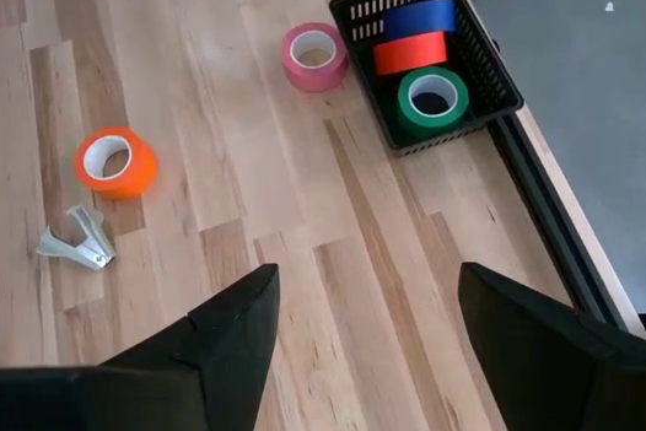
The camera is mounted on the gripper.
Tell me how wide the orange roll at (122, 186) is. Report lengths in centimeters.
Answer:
6.6 centimeters or so.
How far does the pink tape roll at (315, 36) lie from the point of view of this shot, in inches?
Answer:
Maybe 14.9 inches.
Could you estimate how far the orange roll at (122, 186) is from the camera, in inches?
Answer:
It's 13.3 inches away.
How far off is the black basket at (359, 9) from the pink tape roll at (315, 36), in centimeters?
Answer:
I'd say 4.8 centimeters.
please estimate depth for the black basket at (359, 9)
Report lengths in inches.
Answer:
Looks like 14.2 inches.
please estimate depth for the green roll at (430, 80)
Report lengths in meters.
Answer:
It's roughly 0.349 meters from the lens.
